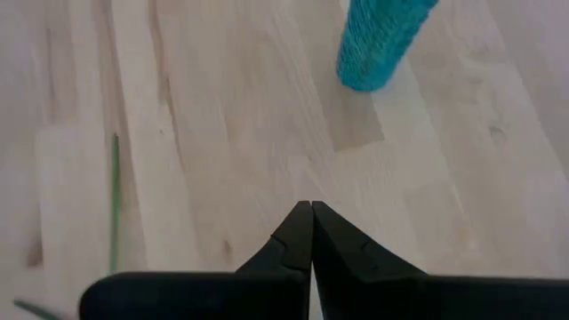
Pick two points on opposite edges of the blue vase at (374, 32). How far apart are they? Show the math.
True size ≈ 5.0 cm
Edge pixels: (348, 16), (404, 51)
Apparent size = sqrt((404 - 348)^2 + (51 - 16)^2) = 66 px
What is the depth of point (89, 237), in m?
0.261
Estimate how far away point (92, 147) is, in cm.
27.8
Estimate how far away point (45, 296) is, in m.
0.253
